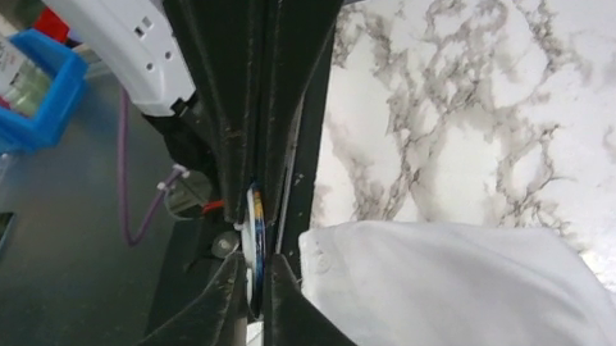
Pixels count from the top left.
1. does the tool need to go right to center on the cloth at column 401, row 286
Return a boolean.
true
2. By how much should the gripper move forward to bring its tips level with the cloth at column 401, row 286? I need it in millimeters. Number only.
56
